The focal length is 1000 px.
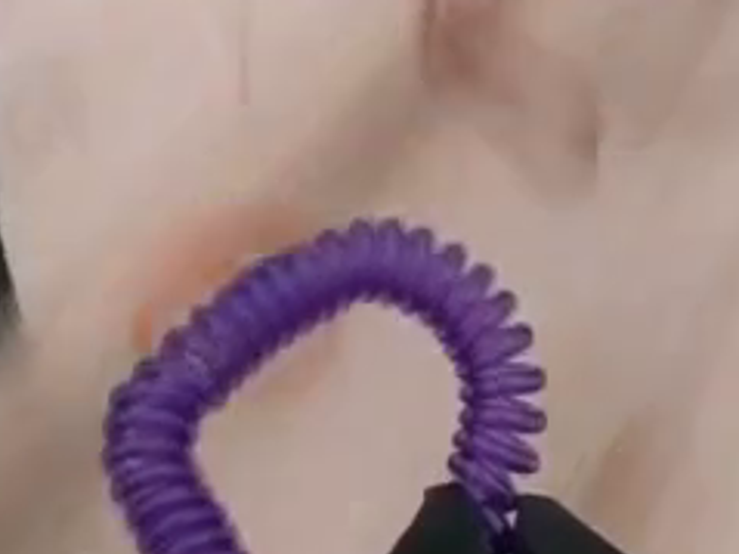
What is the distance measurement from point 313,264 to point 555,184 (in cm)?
25.4

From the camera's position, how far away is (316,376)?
306 millimetres

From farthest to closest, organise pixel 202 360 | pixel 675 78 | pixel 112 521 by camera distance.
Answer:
1. pixel 675 78
2. pixel 112 521
3. pixel 202 360

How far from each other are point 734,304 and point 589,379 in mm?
69

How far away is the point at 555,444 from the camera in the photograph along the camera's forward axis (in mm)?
311

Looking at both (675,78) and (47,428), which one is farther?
(675,78)

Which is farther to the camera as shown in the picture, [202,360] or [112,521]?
[112,521]

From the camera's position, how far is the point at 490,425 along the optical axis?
0.363 feet

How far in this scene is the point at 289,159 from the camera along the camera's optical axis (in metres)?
0.35

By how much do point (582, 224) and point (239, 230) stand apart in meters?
0.12

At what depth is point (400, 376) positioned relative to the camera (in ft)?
1.02

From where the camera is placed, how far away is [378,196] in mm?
346

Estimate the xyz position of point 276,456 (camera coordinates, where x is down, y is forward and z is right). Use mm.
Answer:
(53, 291, -27)

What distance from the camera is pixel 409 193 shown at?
35.0 centimetres

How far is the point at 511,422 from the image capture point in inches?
4.39

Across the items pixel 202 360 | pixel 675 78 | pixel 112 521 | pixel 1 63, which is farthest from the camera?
pixel 675 78

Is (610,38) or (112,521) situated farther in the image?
(610,38)

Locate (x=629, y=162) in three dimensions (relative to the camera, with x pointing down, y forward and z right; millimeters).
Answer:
(-42, 379, 98)

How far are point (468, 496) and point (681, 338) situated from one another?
0.850ft

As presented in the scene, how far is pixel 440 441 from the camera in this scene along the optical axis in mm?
304

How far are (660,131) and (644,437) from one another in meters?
0.13

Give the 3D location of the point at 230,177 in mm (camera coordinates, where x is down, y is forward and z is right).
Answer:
(-32, 338, -46)

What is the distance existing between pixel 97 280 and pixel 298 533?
0.10m
